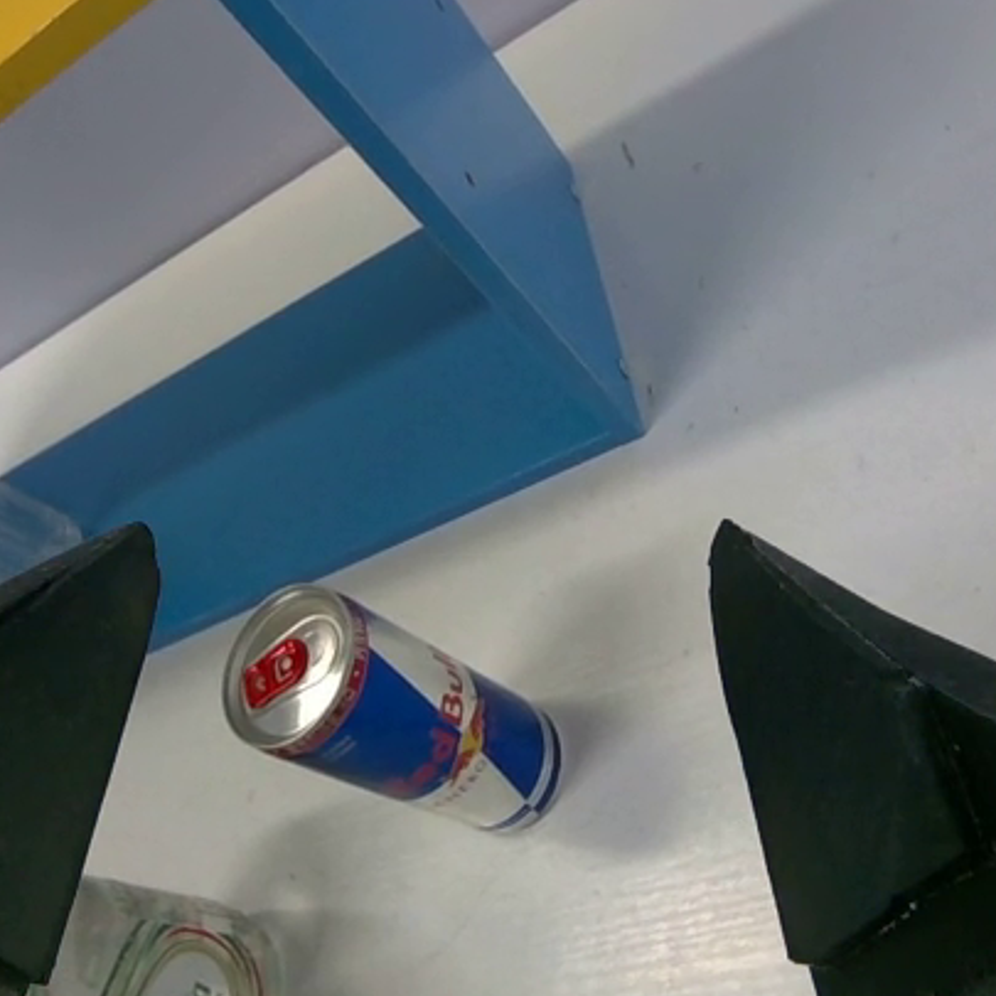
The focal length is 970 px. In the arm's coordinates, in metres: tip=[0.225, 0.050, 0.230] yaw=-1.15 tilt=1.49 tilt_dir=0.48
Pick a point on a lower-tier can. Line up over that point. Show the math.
Lower-tier can: at (335, 689)
Spot straight below the gripper: (846, 830)
Offset right in the image ≈ -0.103 m
Offset up in the image ≈ 0.027 m
Image right, in the arm's axes = (cos(yaw), sin(yaw)) = (cos(-1.15), sin(-1.15)) = (0.408, -0.913)
Image up, in the arm's axes = (-sin(yaw), cos(yaw)) = (0.913, 0.408)
Move = offset right · image right + offset up · image up = -0.103 · (0.408, -0.913) + 0.027 · (0.913, 0.408) = (-0.017, 0.105) m
Target = tip + move = (0.225, 0.050) + (-0.017, 0.105) = (0.208, 0.155) m
Length of the move = √((-0.017)² + 0.105²) = 0.106 m
Already lined up (within 0.02 m)? 0.106 ≥ 0.02, so no
